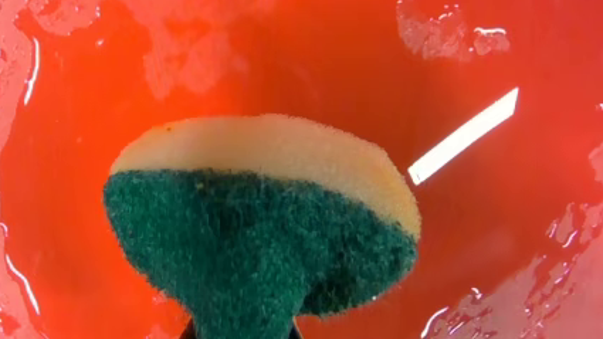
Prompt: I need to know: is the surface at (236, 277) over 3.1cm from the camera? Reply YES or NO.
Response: YES

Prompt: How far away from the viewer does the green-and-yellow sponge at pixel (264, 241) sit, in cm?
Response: 6.8cm

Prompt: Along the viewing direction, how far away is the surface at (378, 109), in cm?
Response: 16.1cm

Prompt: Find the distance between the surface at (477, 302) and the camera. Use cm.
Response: 19.8cm

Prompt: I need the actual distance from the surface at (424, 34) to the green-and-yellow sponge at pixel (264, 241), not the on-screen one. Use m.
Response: 0.119m

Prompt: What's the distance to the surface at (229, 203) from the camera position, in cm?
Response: 6.7cm

